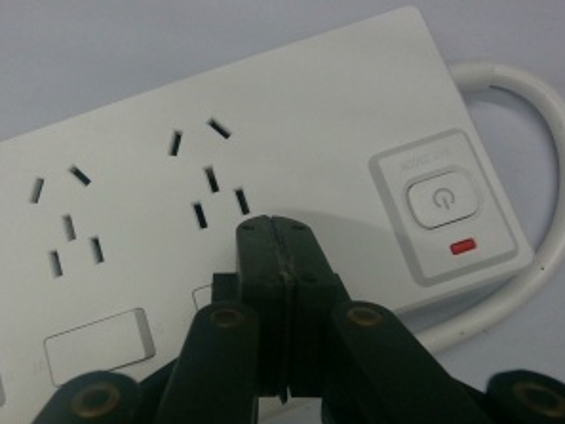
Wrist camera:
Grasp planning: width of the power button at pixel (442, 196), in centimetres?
around 1.2 centimetres

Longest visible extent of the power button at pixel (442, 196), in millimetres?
around 18 millimetres

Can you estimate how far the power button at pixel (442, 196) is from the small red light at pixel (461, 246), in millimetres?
around 14 millimetres

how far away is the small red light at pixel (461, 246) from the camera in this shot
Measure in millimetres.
around 109 millimetres

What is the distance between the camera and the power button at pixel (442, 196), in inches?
around 4.4 inches

